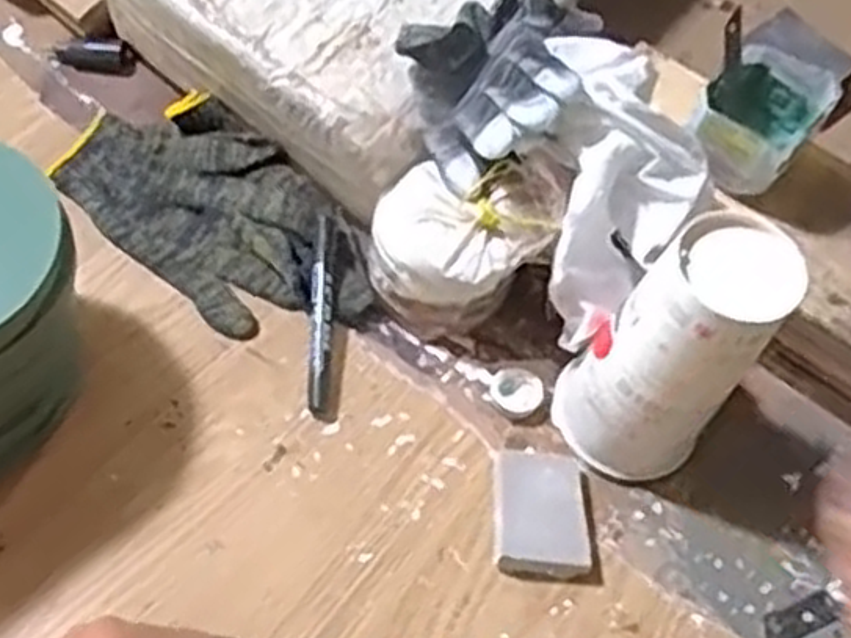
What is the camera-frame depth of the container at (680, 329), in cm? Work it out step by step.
Edges: (770, 223), (587, 467)
True size across the view ~ 16.5 cm
Size in the image = sqrt((770 - 587)**2 + (467 - 223)**2) = 305 px
Focal length ~ 1060 px
Distance = focal length * true size / size in the image = 1060 * 16.5 / 305 = 57.3 cm
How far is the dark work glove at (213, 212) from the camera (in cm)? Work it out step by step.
Edges: (108, 113), (341, 317)
True size across the view ~ 20.4 cm
Size in the image = sqrt((341 - 108)**2 + (317 - 113)**2) = 310 px
Distance = focal length * true size / size in the image = 1060 * 20.4 / 310 = 69.8 cm
